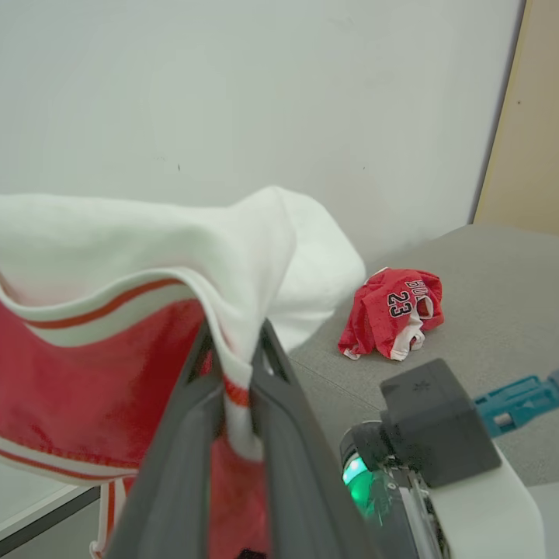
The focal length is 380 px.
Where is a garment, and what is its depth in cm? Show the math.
Pixel: (397, 311)
Endpoints: (350, 312), (443, 316)
Apparent span = sqrt((443 - 350)**2 + (316 - 312)**2) = 93 px
Physical span ~ 14.1 cm
Depth = focal length * physical span / apparent span = 380 * 14.1 / 93 = 57.6 cm
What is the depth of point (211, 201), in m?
0.69
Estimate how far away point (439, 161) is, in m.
1.20
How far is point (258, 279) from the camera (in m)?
0.10
